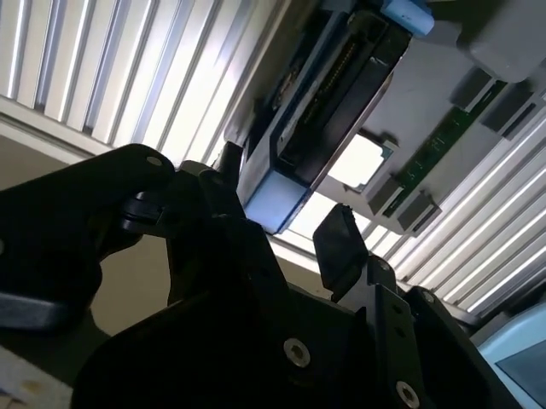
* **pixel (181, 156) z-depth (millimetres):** 309
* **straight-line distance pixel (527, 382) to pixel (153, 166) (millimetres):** 533
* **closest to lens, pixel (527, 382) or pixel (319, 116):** pixel (319, 116)
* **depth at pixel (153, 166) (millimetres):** 101
